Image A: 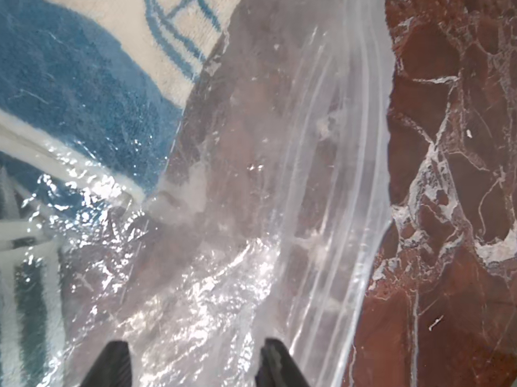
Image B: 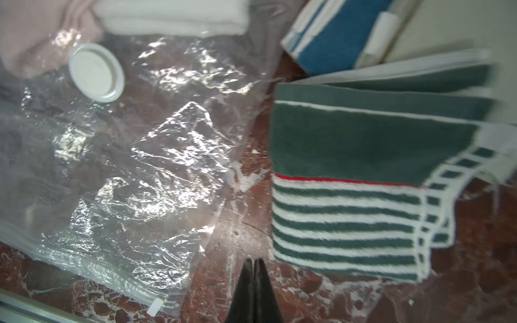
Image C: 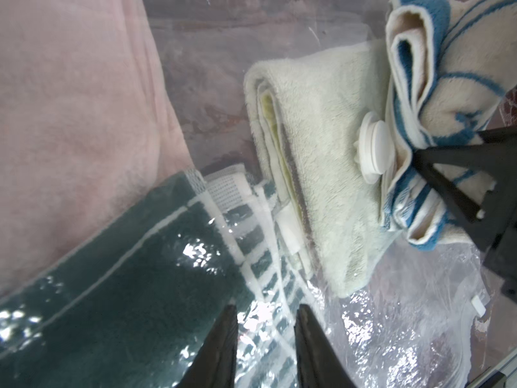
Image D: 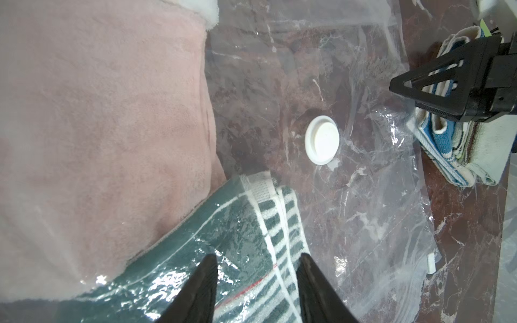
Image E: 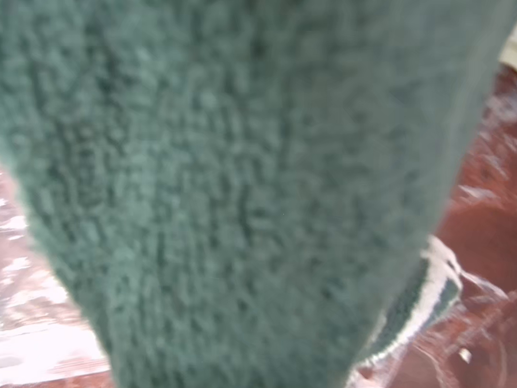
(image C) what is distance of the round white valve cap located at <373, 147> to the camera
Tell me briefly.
Depth: 155 mm.

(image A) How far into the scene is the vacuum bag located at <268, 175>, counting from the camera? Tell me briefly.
About 238 mm from the camera.

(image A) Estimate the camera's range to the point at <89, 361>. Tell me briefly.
Estimated at 177 mm.

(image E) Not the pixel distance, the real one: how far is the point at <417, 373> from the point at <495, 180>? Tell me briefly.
roughly 137 mm

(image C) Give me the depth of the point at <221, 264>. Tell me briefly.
Roughly 115 mm.

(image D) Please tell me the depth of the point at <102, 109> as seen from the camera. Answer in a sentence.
I'd estimate 106 mm.

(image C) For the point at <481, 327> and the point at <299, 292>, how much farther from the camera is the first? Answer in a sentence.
It's 202 mm deeper.

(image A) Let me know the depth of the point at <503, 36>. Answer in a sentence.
That's 390 mm.

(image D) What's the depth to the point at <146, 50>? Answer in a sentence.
I'd say 120 mm.

